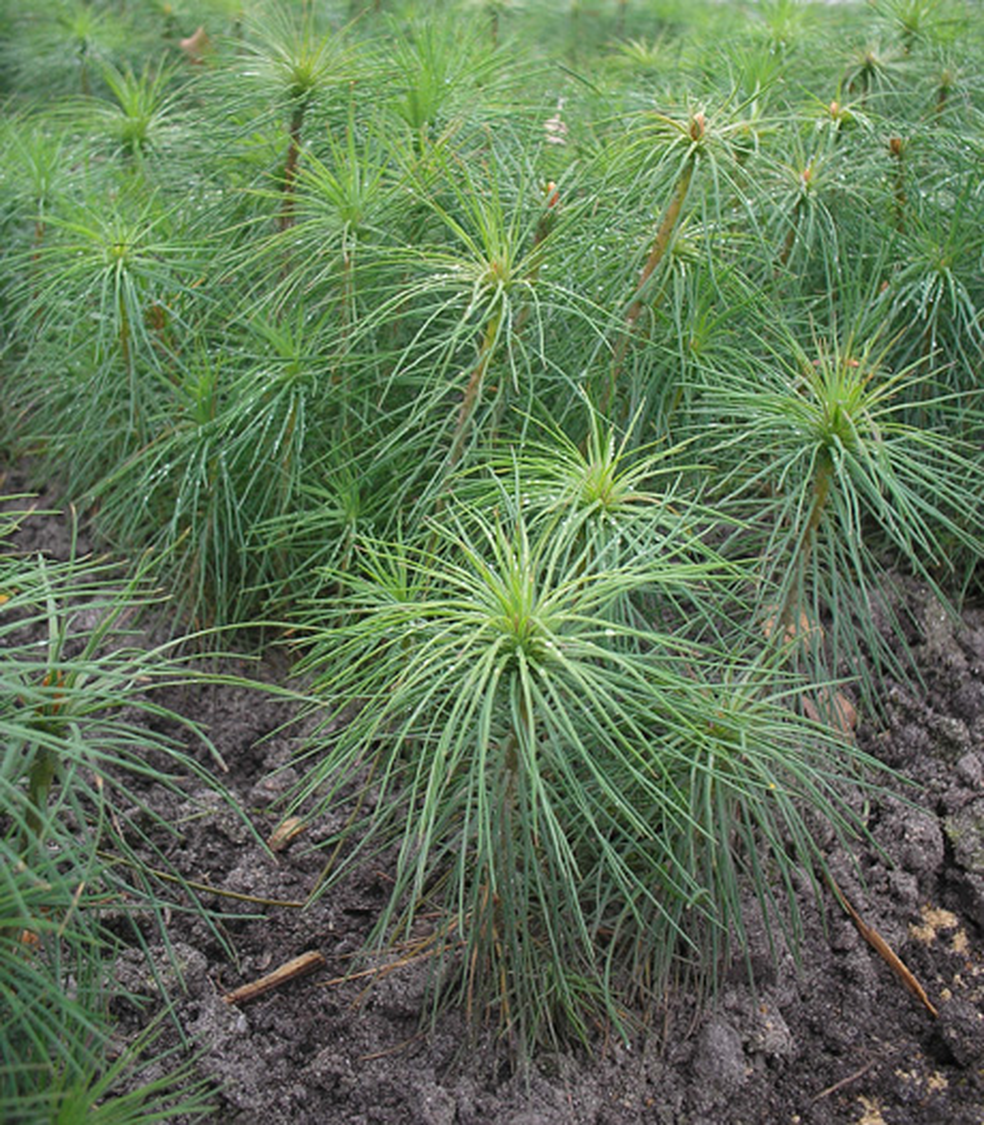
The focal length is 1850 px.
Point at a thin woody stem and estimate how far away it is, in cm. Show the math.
Pixel: (649, 272)
Edge pixels: (602, 411), (694, 152)
Span in pixels = sqrt((694 - 602)**2 + (411 - 152)**2) = 275 px
True span ~ 13.0 cm
Distance from the camera = focal length * true span / span in pixels = 1850 * 13.0 / 275 = 87.5 cm
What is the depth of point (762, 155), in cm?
96.9
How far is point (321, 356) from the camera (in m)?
0.938
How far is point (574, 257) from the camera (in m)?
0.900
